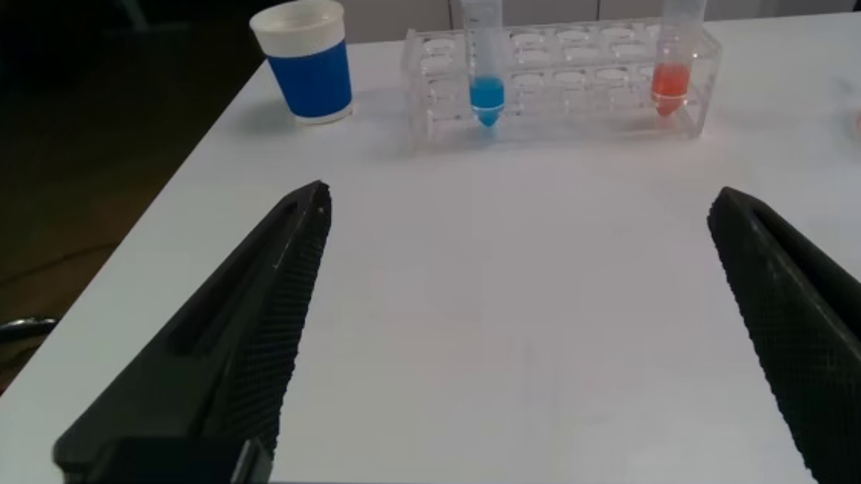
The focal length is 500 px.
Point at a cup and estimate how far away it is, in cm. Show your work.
Position in the image: (316, 88)
Opposite edges: (295, 2), (307, 122)
Size in pixels = sqrt((307 - 295)^2 + (122 - 2)^2) = 121 px
True size: about 10.6 cm
Depth = focal length * true size / size in pixels = 500 * 10.6 / 121 = 43.8 cm
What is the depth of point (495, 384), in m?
0.25
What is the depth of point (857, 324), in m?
0.08
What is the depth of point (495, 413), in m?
0.24
